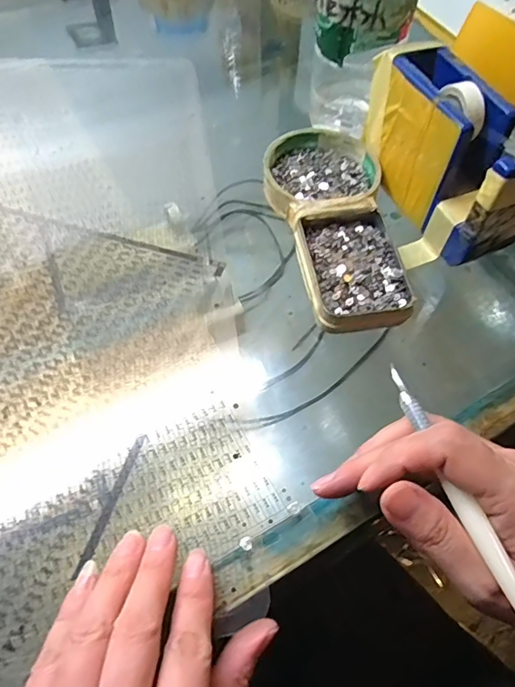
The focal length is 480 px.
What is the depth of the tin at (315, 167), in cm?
34.7
